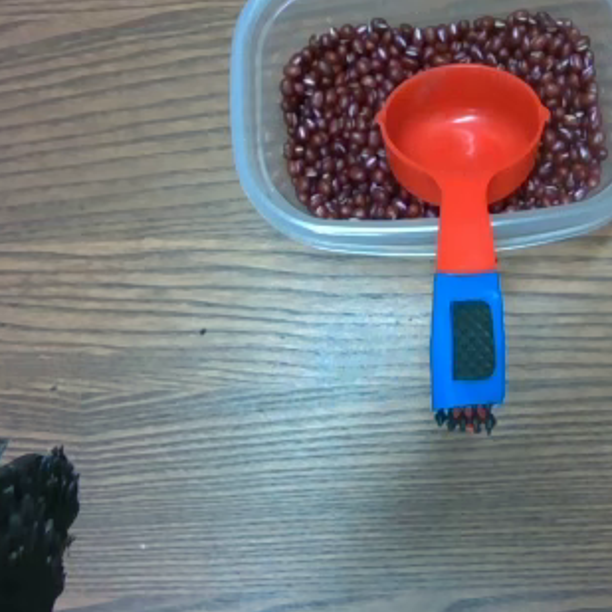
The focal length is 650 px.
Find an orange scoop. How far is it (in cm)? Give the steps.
Location: (462, 117)
Edges: (385, 138), (515, 187)
Size in pixels = √((515 - 385)² + (187 - 138)²) = 139 px
Real size ≈ 5.7 cm
Distance = focal length × real size / size in pixels = 650 × 5.7 / 139 = 26.7 cm
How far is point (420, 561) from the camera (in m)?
0.28
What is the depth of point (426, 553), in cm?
28.2
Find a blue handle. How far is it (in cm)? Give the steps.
Location: (466, 343)
Edges: (467, 276), (467, 405)
Size in pixels = 405 - 276 = 129 px
Real size ≈ 4.2 cm
Distance = focal length × real size / size in pixels = 650 × 4.2 / 129 = 21.2 cm
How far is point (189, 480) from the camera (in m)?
0.29
